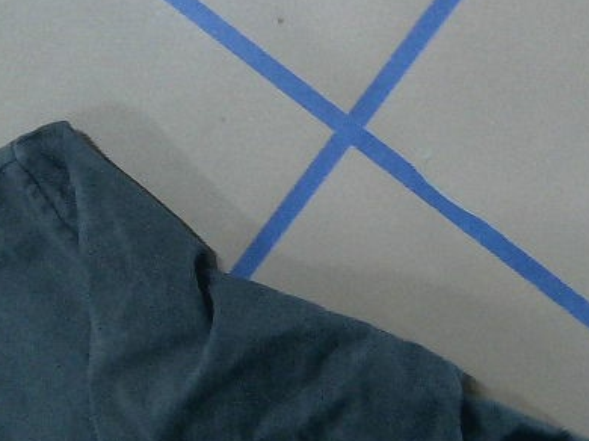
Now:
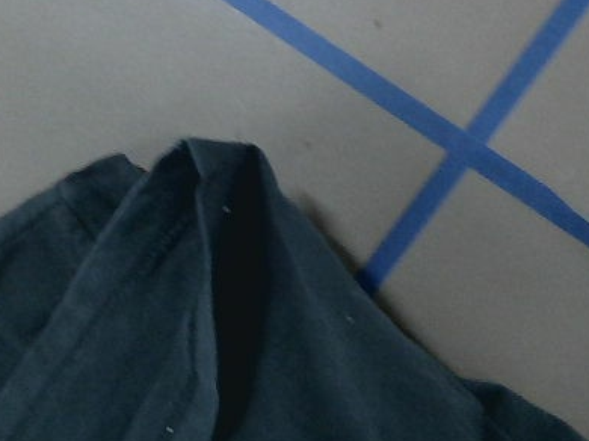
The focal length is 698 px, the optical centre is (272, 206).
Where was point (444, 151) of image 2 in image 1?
[331, 132]
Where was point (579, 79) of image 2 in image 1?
[439, 76]
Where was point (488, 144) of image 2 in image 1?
[366, 126]
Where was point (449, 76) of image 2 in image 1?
[337, 68]
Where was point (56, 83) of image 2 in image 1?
[5, 57]
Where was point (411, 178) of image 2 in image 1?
[305, 152]
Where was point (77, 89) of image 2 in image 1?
[24, 63]
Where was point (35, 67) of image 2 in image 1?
out of view
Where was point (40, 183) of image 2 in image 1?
out of view
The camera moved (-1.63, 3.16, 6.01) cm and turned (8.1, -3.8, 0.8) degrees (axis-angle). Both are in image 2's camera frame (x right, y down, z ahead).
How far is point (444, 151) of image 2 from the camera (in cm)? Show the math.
Match in image 1: (331, 132)
Lens distortion: small
Corrected for the turn = (331, 132) rotated by (-8.1, 3.8, -0.8) degrees = (377, 230)
Parallax in y = 230 - 151 = 79 px
Pixels from centre = 230 - 206 = 24 px
Depth = (focal length · move down - pixels from centre · move ahead) / parallax = (698 · 3.16 - 24 · 6.01) / 79 = (2205.68 - 144.24) / 79 = 2061.44 / 79 = 26.1 cm
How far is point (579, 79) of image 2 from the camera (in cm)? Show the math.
Match in image 1: (439, 76)
Lens distortion: small
Corrected for the turn = (439, 76) rotated by (-8.1, 3.8, -0.8) degrees = (485, 172)
Parallax in x = 485 - 579 = -94 px
Pixels from centre = 485 - 272 = 213 px
Depth = (focal length · move right - pixels from centre · move ahead) / parallax = (698 · (-1.63) - 213 · 6.01) / (-94) = (-1137.74 - 1280.13) / (-94) = -2417.87 / (-94) = 25.7 cm
